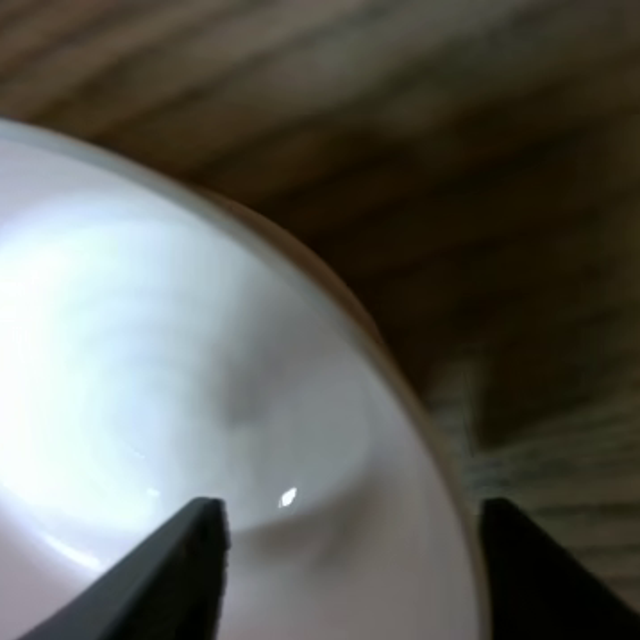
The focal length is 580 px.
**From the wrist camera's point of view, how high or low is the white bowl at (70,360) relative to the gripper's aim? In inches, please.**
up by 0.5 inches

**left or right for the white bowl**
left

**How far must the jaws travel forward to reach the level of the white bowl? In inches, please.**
~1.5 inches

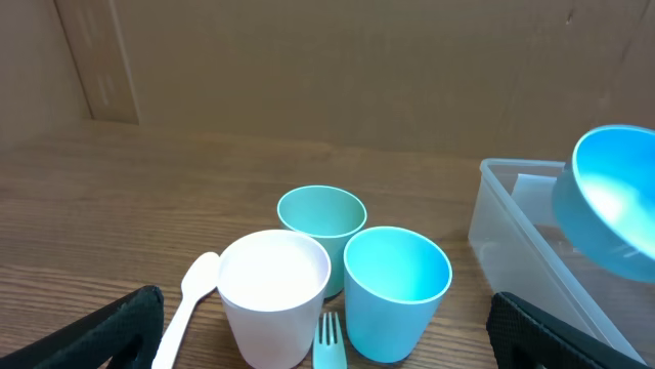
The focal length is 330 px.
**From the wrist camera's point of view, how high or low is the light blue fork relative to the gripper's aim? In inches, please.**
down by 6.1 inches

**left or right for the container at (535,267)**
right

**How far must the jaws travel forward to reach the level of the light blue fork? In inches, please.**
~4.0 inches

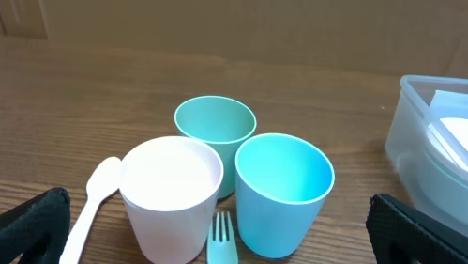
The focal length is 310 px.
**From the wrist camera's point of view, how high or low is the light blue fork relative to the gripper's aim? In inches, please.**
down by 6.1 inches

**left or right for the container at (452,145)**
right

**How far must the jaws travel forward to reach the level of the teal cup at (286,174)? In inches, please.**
~5.8 inches

